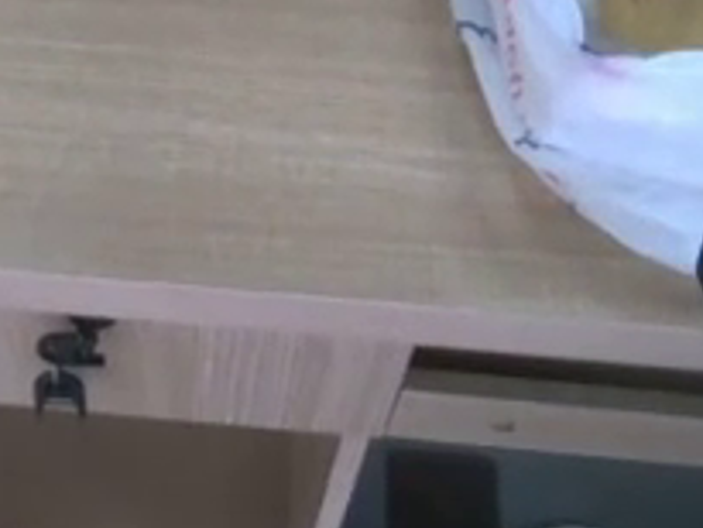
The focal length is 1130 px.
Between the spot at pixel (183, 492) and the spot at pixel (29, 348), which is further from where the shot was taken? -> spot at pixel (183, 492)
Depth reading at the spot at pixel (684, 42) in millimeters? -> 562
Taking 470 mm as the threshold, is the spot at pixel (56, 423) beyond it from the camera? -> Yes
Quick one: depth of the spot at pixel (471, 159) in millimeters? -> 520
Checking: how far is the spot at pixel (73, 173) from my camera right now in millimeters? -> 481
distance from the spot at pixel (471, 159) to the spot at pixel (56, 423) in millimeters? -> 656
